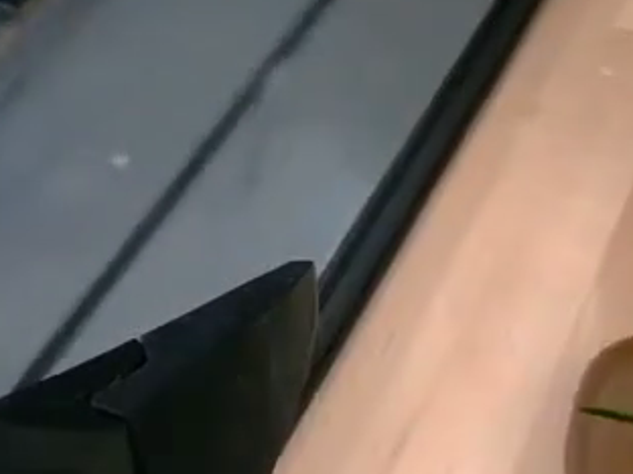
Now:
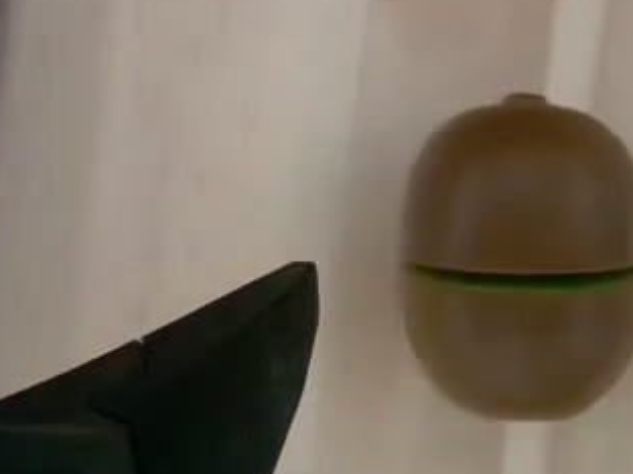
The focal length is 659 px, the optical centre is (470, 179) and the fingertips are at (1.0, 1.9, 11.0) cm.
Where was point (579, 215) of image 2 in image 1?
out of view
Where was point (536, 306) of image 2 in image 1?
out of view
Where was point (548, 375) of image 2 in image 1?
out of view
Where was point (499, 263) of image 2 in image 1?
[629, 411]
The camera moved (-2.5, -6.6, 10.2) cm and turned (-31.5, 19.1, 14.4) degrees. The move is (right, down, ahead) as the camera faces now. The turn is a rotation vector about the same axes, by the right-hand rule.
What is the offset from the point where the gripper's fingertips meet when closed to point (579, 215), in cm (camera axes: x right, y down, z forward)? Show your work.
In image 1: out of view, so can't triangulate
Depth by eye ~ 11.5 cm
Right of the camera = (x - centre x) * depth / focal length = (579 - 470) * 11.5 / 659 = 1.9 cm
Down from the camera = (y - centre y) * depth / focal length = (215 - 179) * 11.5 / 659 = 0.6 cm
Offset = (right, down, depth) - fingertips = (1.9, 0.6, 11.5) - (1.0, 1.9, 11.0) = (0.9, -1.3, 0.5) cm
Between the fingers? maybe
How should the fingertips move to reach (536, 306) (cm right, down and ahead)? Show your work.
In image 1: out of view, so can't triangulate
Depth by eye ~ 11.4 cm
Right of the camera = (x - centre x) * depth / focal length = (536 - 470) * 11.4 / 659 = 1.1 cm
Down from the camera = (y - centre y) * depth / focal length = (306 - 179) * 11.4 / 659 = 2.2 cm
Offset = (right, down, depth) - fingertips = (1.1, 2.2, 11.4) - (1.0, 1.9, 11.0) = (0.1, 0.3, 0.4) cm
Between the fingers? yes
